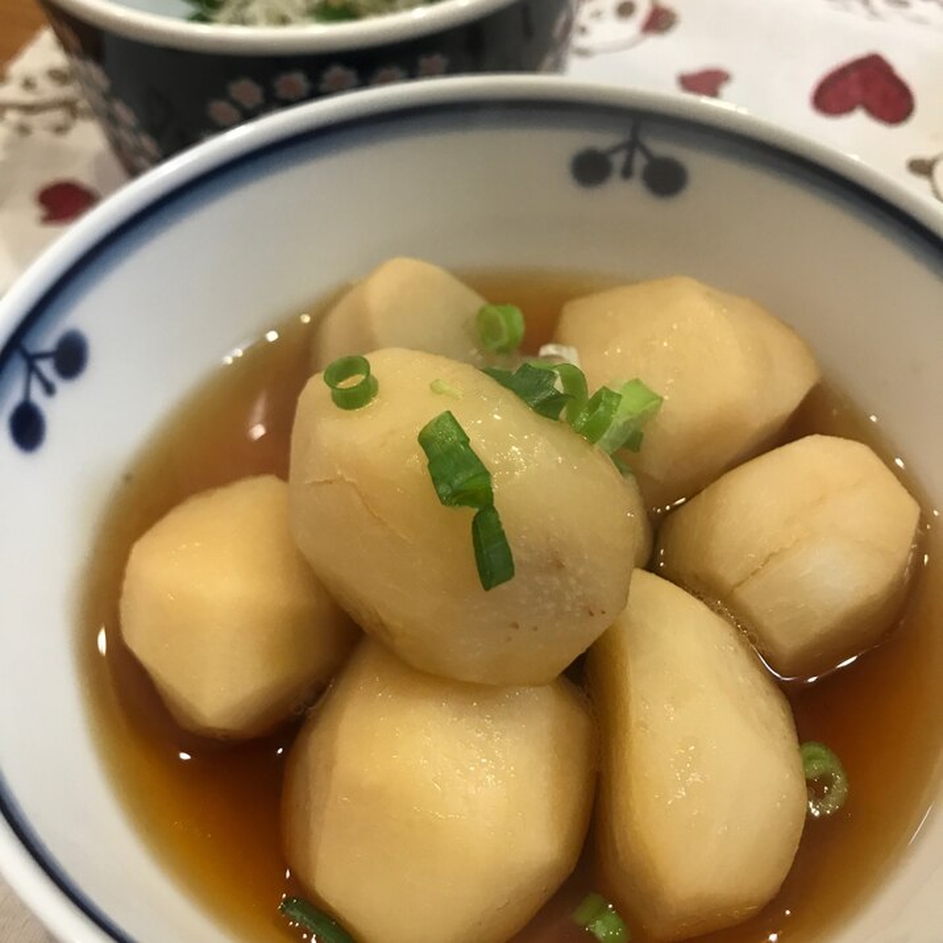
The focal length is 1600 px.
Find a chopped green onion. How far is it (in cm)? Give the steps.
Pixel: (468, 493)
Opposite edges: (435, 418), (505, 581)
Apparent size = √((505 − 435)² + (581 − 418)²) = 177 px
Actual size ≈ 2.2 cm
Distance = focal length × actual size / apparent size = 1600 × 2.2 / 177 = 19.9 cm
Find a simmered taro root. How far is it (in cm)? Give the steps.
Pixel: (692, 765)
Opposite edges: (665, 581), (713, 929)
Apparent size = √((713 − 665)² + (929 − 581)²) = 351 px
Actual size ≈ 4.6 cm
Distance = focal length × actual size / apparent size = 1600 × 4.6 / 351 = 21.0 cm
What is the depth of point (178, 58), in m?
0.27
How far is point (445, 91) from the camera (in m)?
0.27
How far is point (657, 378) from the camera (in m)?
0.25
